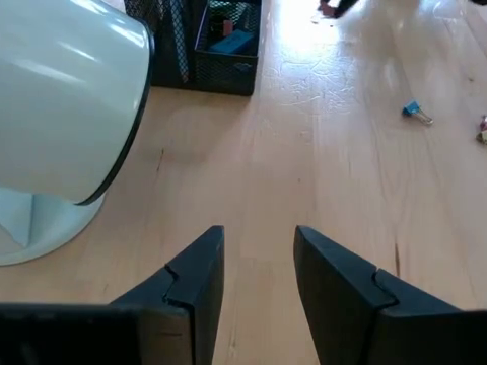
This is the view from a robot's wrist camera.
Prompt: displacement to the white cylinder, fingertip origin, gripper axes
Response: Travel 86 mm left, 54 mm up and 32 mm forward.

